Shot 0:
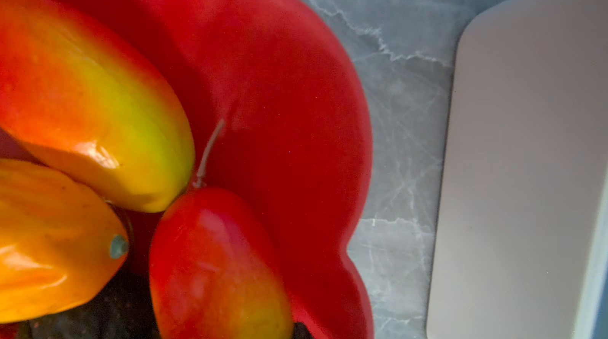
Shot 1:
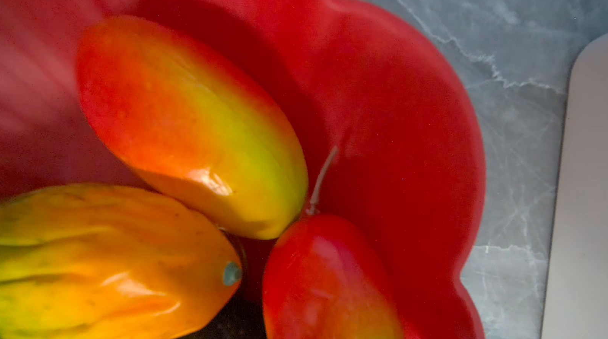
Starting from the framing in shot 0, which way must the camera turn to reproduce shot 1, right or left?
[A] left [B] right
[A] left
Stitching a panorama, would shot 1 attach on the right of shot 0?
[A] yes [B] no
[B] no
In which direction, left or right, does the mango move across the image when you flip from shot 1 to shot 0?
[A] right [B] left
[B] left
